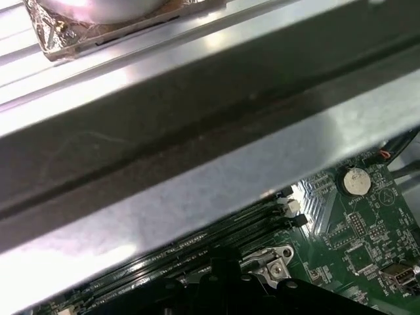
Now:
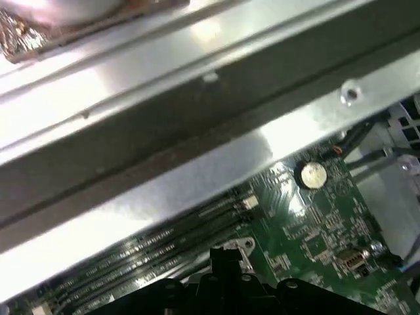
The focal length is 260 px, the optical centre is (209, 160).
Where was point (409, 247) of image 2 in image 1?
out of view
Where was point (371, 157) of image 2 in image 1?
[414, 166]
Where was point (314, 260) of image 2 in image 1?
[357, 274]
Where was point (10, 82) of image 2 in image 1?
[46, 78]
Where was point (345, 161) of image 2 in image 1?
[388, 168]
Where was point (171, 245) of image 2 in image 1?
[204, 250]
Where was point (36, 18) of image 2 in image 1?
[76, 16]
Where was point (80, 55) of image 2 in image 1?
[115, 54]
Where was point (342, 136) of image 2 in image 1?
[383, 144]
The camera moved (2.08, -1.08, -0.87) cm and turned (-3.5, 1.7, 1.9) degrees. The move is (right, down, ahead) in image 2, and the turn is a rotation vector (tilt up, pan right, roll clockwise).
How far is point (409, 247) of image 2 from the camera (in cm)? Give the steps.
In image 1: out of view, so can't triangulate
Depth by eye ≈ 21.8 cm
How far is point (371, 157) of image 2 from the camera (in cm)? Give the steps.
In image 1: (414, 166)
Lens distortion: small
Corrected for the turn = (414, 166) rotated by (3.5, -1.7, -1.9) degrees = (402, 144)
Parallax in x = 402 - 371 = 31 px
Pixels from centre = 402 - 209 = 193 px
Depth = (focal length · move right - pixels from centre · move ahead) / parallax = (260 · 2.08 - 193 · (-0.87)) / 31 = (540.8 - (-167.91)) / 31 = 708.71 / 31 = 22.9 cm
